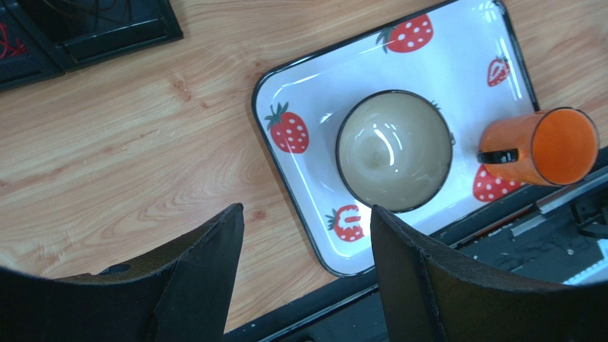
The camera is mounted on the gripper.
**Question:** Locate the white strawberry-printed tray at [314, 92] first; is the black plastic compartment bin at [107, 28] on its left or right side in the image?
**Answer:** Left.

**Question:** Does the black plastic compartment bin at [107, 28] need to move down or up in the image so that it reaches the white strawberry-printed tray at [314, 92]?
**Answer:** Down.

